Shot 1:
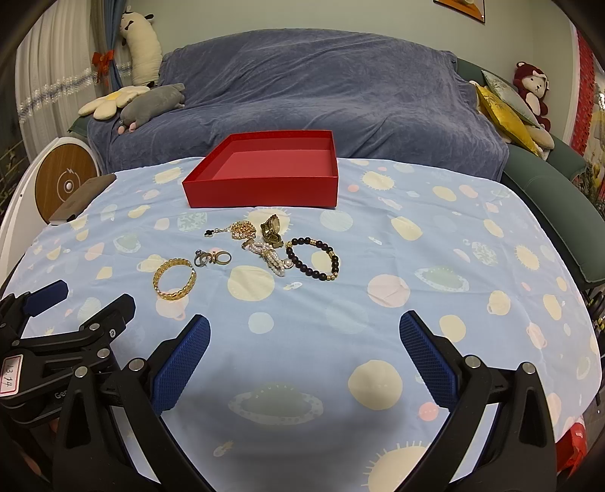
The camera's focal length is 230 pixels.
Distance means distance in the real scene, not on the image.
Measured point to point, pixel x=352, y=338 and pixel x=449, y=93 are 1.493 m apart.
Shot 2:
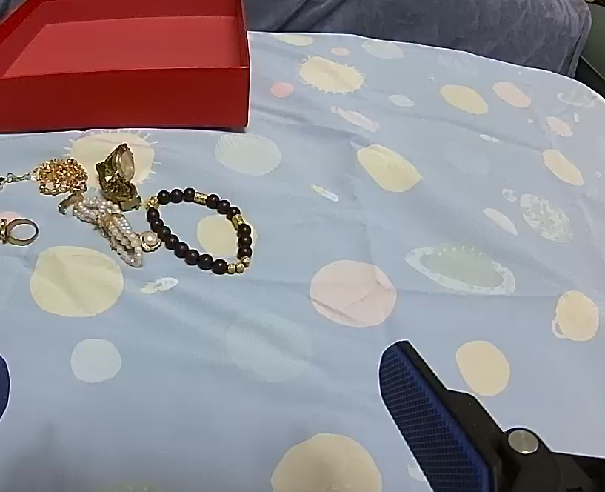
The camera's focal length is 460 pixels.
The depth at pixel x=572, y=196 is 0.350 m.
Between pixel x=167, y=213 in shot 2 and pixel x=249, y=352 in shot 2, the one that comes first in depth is pixel x=249, y=352 in shot 2.
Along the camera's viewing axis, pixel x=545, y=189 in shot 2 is 0.347 m out.
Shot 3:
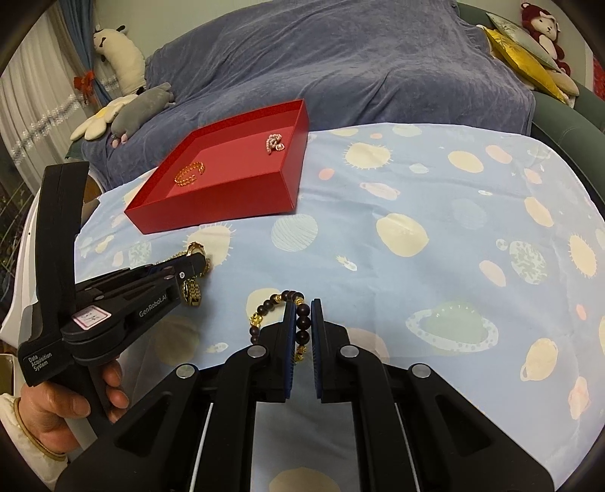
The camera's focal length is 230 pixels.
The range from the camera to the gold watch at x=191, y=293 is 0.188 m.
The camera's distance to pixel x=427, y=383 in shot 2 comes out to 0.097 m.
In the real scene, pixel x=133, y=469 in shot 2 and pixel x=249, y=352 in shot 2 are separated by 0.078 m, point to point.
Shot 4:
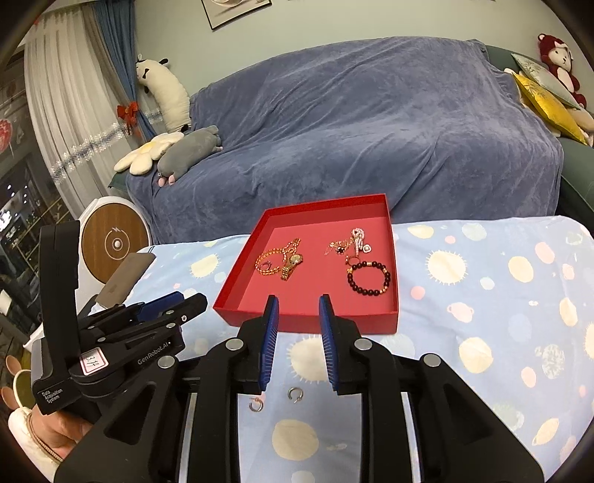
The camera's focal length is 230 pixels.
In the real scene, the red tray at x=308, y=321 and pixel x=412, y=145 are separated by 0.706 m, point to point.
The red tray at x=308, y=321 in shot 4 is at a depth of 0.252 m.
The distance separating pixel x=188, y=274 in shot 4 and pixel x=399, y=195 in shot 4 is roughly 0.687 m.
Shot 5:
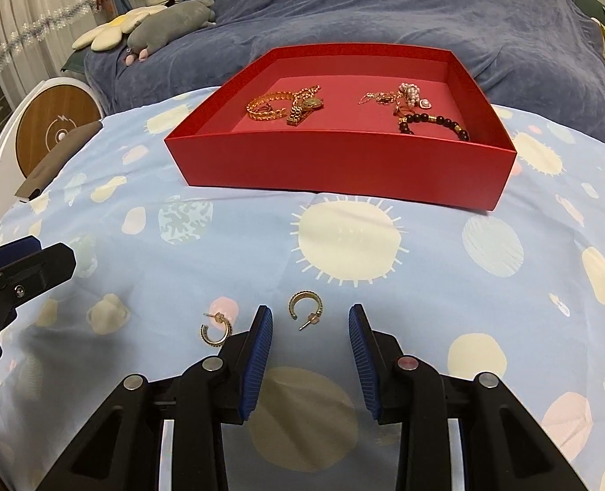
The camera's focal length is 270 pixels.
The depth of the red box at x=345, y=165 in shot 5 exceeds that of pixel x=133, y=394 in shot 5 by 0.100 m.
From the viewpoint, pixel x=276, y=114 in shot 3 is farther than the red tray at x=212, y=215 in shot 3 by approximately 0.120 m.
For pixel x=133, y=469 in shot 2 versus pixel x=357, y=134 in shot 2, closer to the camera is pixel x=133, y=469 in shot 2.
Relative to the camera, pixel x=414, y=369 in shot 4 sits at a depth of 0.066 m.
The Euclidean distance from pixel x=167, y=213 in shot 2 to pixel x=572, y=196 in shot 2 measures 0.334 m.
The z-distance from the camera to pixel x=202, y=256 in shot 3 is 0.203 m.
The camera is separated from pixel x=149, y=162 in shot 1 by 0.906 m.
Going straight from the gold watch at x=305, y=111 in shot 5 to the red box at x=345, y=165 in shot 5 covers 0.132 m.
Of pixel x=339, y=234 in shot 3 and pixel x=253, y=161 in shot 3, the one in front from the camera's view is pixel x=339, y=234 in shot 3.
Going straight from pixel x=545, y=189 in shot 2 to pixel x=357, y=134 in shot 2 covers 0.171 m.
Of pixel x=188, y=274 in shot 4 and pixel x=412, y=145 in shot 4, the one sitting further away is pixel x=412, y=145 in shot 4.
